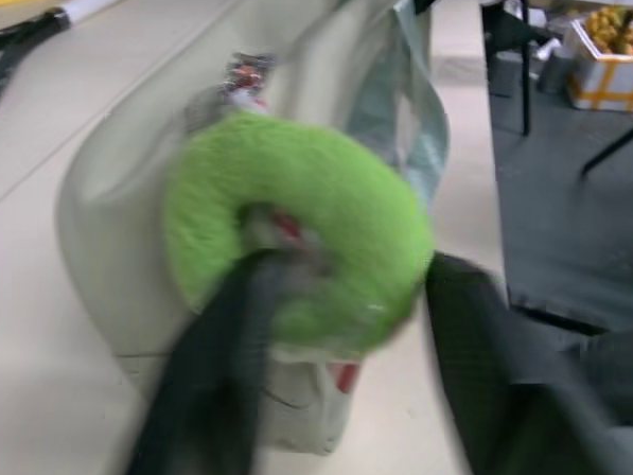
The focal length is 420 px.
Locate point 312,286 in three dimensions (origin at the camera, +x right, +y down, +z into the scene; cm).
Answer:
(-0.1, 1.1, 9.4)

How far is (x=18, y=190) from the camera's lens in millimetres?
320

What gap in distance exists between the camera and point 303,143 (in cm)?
9.2

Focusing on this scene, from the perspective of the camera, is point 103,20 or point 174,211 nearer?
point 174,211

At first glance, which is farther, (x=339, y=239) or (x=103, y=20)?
(x=103, y=20)

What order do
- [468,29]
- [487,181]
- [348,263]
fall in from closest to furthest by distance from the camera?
[348,263]
[487,181]
[468,29]

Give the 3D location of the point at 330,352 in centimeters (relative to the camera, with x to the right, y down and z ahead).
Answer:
(0.3, 2.7, 9.7)

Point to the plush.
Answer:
(330,199)

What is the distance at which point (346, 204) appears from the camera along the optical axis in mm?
90

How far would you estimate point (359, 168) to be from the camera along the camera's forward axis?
0.091 metres

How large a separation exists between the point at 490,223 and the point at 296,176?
0.238 meters

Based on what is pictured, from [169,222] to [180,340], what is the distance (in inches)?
1.44

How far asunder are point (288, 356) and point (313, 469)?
11.3cm

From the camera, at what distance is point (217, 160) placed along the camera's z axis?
96 millimetres

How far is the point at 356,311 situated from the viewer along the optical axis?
8.9 centimetres

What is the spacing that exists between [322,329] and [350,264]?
0.052 ft

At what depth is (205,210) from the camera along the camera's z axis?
0.318ft

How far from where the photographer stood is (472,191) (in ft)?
1.046
